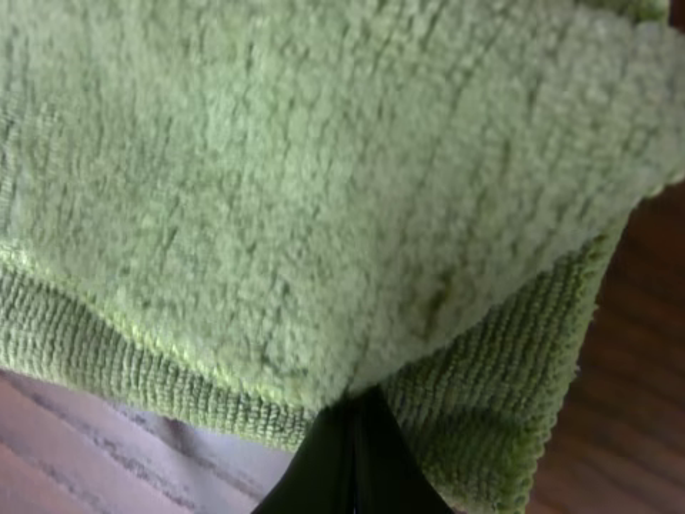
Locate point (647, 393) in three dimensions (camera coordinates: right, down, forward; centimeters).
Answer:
(5.7, 2.6, 8.5)

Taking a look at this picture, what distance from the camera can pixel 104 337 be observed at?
97 mm

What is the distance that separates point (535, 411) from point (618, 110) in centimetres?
5.5

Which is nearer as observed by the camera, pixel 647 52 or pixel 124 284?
pixel 647 52

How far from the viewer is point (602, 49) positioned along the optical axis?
6.8cm

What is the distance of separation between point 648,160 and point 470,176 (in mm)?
28

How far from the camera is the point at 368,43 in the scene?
74 mm

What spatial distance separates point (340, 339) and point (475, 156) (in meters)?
0.039

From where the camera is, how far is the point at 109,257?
0.301 ft

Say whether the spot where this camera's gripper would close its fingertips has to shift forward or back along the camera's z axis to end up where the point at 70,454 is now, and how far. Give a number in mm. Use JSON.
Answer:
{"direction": "forward", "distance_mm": 18}

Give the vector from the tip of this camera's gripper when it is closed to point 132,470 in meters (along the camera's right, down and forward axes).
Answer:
(-0.051, 0.016, 0.015)

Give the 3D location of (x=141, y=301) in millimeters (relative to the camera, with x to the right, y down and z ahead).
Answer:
(-39, 9, 92)

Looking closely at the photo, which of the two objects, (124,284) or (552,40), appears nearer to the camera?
(552,40)

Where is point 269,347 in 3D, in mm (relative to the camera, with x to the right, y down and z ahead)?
(-14, 17, 87)

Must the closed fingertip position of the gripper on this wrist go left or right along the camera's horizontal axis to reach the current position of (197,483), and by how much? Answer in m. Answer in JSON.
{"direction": "left", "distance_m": 0.035}

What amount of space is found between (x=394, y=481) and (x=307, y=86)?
62 mm

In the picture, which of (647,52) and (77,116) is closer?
(647,52)

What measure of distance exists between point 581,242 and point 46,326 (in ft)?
0.354

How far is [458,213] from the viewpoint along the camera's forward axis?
0.258ft

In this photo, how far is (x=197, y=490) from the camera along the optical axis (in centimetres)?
10.8

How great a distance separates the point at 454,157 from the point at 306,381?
49mm

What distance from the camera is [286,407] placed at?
0.092 meters

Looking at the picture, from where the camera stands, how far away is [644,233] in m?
0.079

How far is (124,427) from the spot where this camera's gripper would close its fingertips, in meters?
0.054

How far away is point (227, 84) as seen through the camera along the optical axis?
80 millimetres
